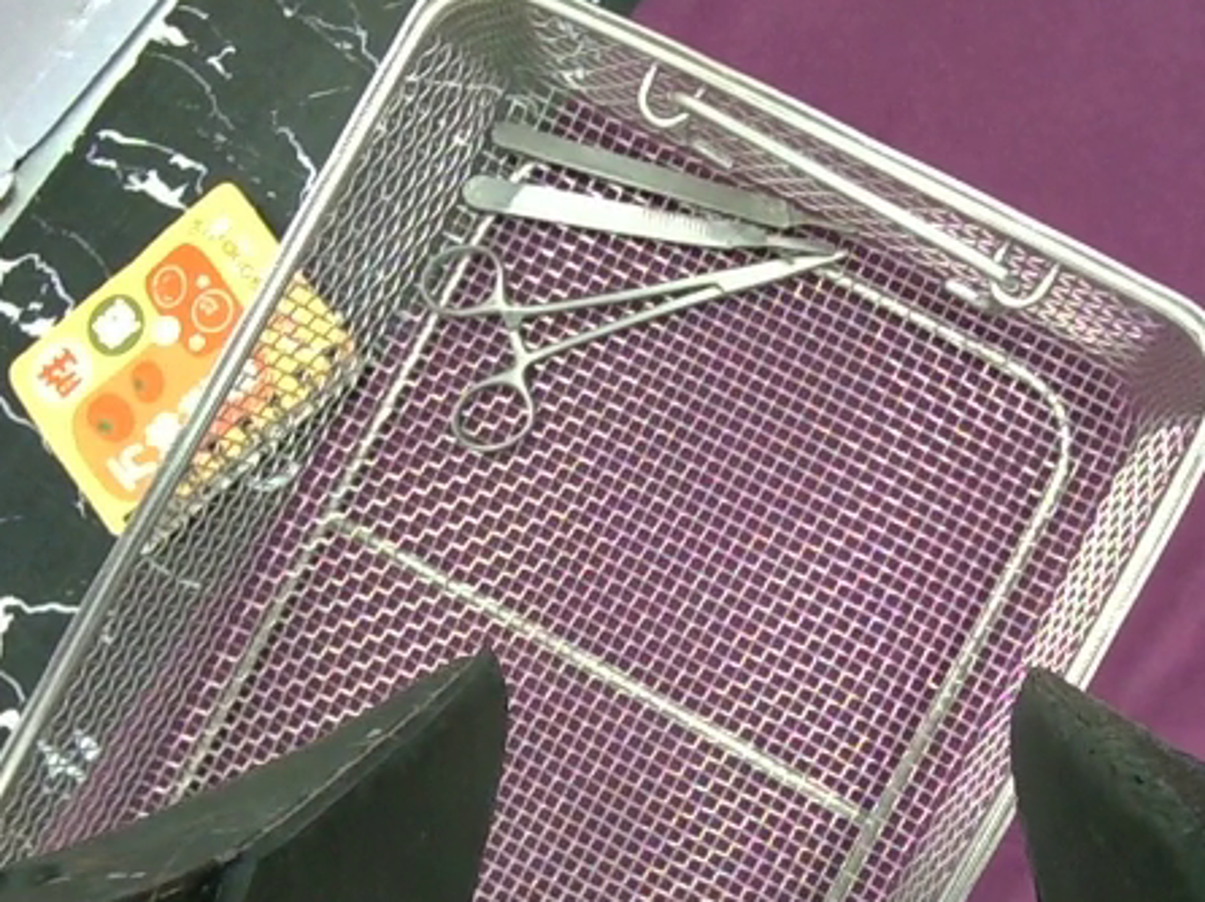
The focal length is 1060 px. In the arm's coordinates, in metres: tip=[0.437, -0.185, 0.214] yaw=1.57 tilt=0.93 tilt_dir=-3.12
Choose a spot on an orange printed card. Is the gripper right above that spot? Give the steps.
Orange printed card: at (114, 379)
Spot straight below the gripper: (785, 650)
Offset right in the picture ≈ -0.229 m
Offset up in the picture ≈ 0.091 m
Picture right, in the arm's axes = (cos(yaw), sin(yaw)) = (cos(1.57), sin(1.57)) = (0.001, 1.000)
Picture up, in the arm's axes = (-sin(yaw), cos(yaw)) = (-1.000, 0.001)
Move = offset right × picture right + offset up × picture up = -0.229 × (0.001, 1.000) + 0.091 × (-1.000, 0.001) = (-0.091, -0.229) m
New position = tip + move = (0.437, -0.185) + (-0.091, -0.229) = (0.346, -0.414) m
Length of the move = √((-0.091)² + (-0.229)²) = 0.246 m
Lined up (within 0.02 m)? 0.246 ≥ 0.02, so no
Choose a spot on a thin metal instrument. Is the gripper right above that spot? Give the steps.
Thin metal instrument: at (541, 144)
Spot straight below the gripper: (785, 650)
Offset right in the picture ≈ -0.082 m
Offset up in the picture ≈ 0.169 m
Picture right, in the arm's axes = (cos(yaw), sin(yaw)) = (cos(1.57), sin(1.57)) = (0.001, 1.000)
Picture up, in the arm's axes = (-sin(yaw), cos(yaw)) = (-1.000, 0.001)
Move = offset right × picture right + offset up × picture up = -0.082 × (0.001, 1.000) + 0.169 × (-1.000, 0.001) = (-0.169, -0.082) m
New position = tip + move = (0.437, -0.185) + (-0.169, -0.082) = (0.268, -0.267) m
Length of the move = √((-0.169)² + (-0.082)²) = 0.188 m
Lined up (within 0.02 m)? 0.188 ≥ 0.02, so no
